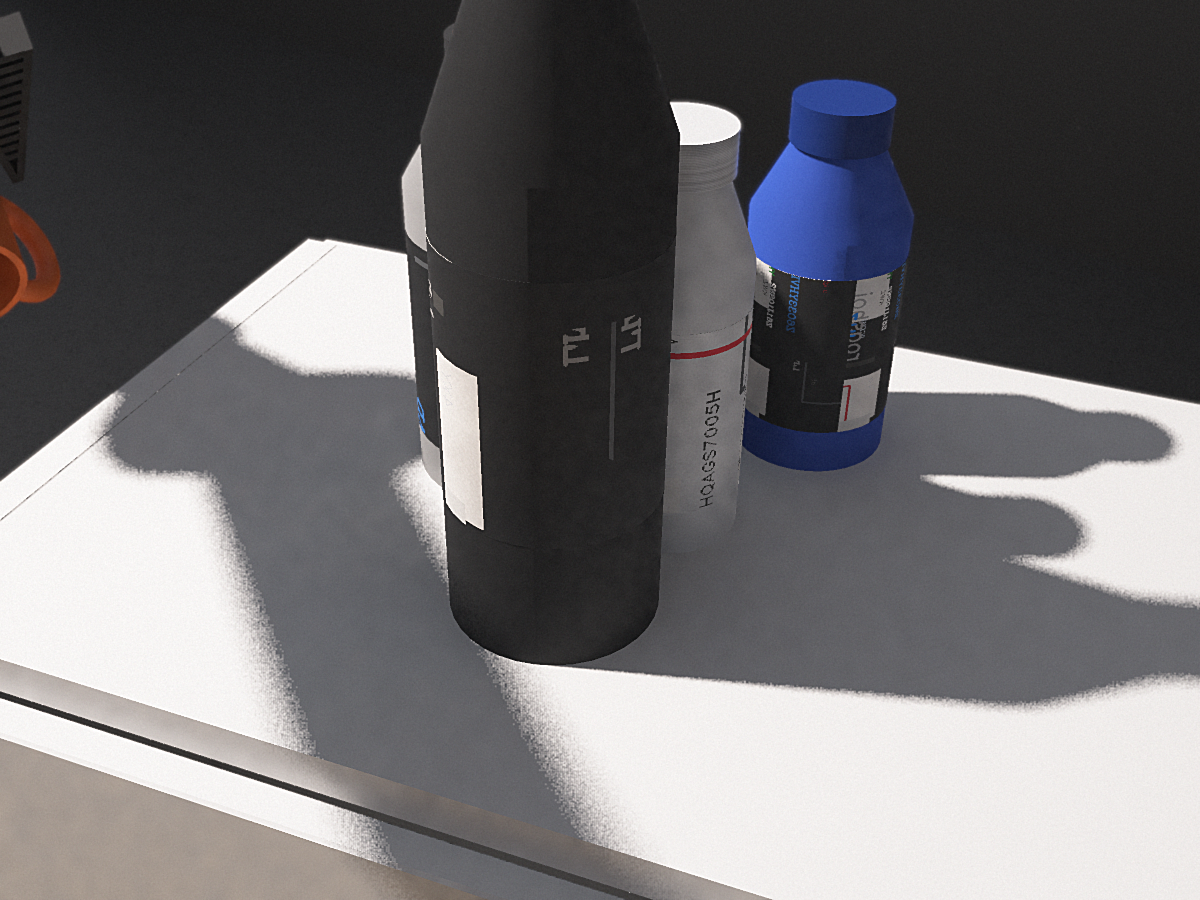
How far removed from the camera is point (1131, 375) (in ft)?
8.717

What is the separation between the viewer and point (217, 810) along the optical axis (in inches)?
13.88

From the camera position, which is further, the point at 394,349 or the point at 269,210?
the point at 269,210

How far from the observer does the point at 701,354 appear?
37.7 cm

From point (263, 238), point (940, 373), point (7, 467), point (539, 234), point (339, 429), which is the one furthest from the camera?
point (263, 238)

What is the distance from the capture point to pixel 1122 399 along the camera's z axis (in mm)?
489

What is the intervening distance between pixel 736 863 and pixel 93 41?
4387 mm

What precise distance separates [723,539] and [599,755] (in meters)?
0.096

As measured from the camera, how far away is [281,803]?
0.353 m

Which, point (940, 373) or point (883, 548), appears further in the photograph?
point (940, 373)

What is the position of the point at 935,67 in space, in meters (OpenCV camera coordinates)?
(0.744, -0.848, 3.086)

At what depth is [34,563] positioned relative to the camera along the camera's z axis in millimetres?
407

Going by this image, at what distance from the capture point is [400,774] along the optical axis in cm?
34.2

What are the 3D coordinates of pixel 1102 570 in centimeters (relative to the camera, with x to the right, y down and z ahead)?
(14.8, 3.6, 41.0)

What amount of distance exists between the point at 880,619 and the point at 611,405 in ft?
0.370

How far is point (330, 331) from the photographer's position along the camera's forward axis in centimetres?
52.2

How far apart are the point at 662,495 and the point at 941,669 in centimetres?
8.9

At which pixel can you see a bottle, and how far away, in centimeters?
[826, 281], 41.2 centimeters
